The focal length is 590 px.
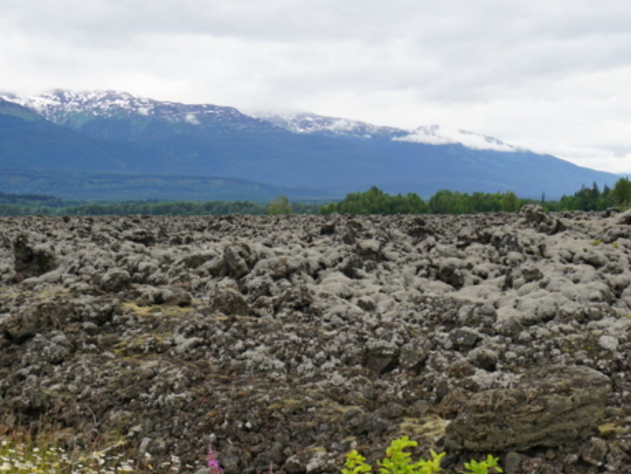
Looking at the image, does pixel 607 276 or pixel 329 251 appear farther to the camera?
pixel 329 251

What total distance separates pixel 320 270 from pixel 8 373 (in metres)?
6.91

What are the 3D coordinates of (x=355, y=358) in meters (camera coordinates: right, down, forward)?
(0.61, 1.86, 8.96)

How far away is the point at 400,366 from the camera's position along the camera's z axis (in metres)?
8.64

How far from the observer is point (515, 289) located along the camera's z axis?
38.2 ft

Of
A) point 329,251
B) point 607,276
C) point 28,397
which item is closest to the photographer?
point 28,397

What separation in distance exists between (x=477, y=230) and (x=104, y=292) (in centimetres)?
1062

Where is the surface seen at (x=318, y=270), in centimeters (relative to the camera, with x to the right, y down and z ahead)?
(8, 82, 1426)

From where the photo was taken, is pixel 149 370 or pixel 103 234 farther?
pixel 103 234

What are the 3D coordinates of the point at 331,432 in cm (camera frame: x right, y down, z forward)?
(20, 231, 693)

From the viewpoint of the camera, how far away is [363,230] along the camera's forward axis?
20.6 metres

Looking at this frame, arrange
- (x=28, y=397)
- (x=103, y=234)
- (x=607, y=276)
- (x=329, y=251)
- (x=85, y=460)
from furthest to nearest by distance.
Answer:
(x=103, y=234) → (x=329, y=251) → (x=607, y=276) → (x=28, y=397) → (x=85, y=460)

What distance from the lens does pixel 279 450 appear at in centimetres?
669

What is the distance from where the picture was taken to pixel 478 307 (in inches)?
384

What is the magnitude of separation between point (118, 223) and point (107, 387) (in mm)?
24495

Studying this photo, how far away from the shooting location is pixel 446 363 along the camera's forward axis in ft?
27.5

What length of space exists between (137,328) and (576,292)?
8.02 metres

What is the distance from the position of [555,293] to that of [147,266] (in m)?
9.86

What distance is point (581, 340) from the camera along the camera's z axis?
8234 millimetres

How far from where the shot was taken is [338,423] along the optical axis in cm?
705

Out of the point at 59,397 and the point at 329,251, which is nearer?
the point at 59,397

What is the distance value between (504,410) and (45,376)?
706 cm

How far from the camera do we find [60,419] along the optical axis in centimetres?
823
